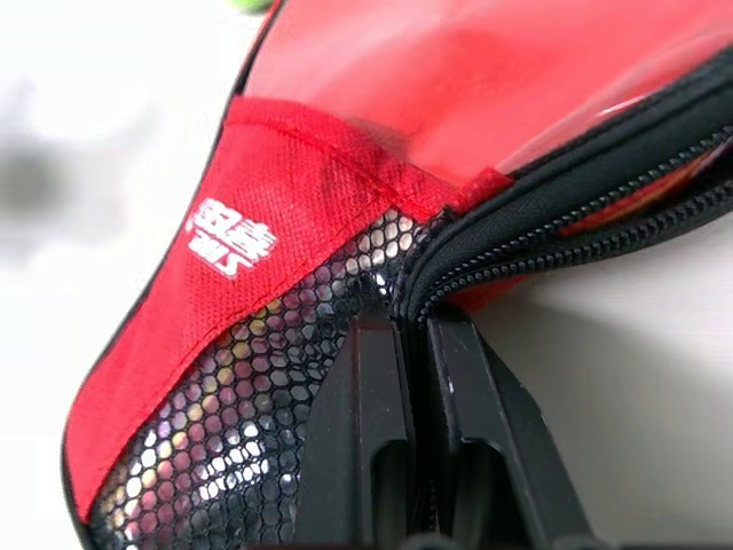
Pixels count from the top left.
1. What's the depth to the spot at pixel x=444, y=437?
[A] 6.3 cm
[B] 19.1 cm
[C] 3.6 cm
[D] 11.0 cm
[A] 6.3 cm
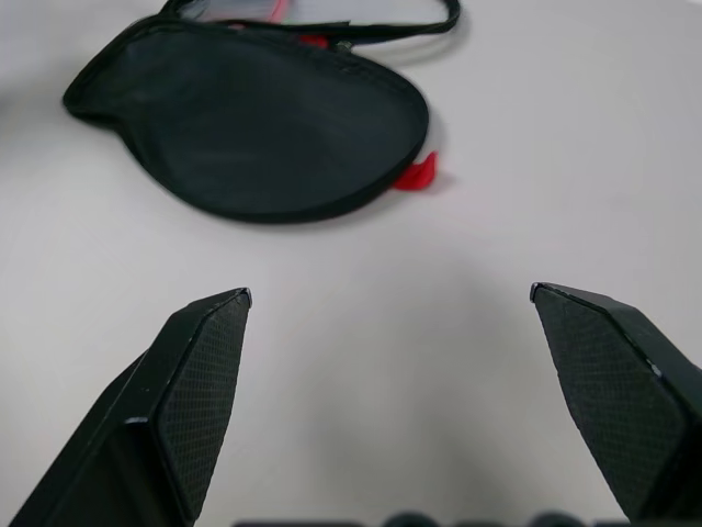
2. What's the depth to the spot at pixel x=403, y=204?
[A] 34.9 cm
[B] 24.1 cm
[B] 24.1 cm
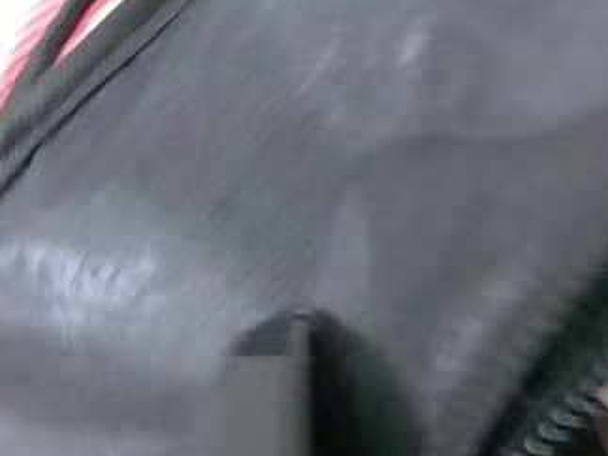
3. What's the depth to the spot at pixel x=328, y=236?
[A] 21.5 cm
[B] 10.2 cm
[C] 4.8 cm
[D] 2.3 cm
[B] 10.2 cm
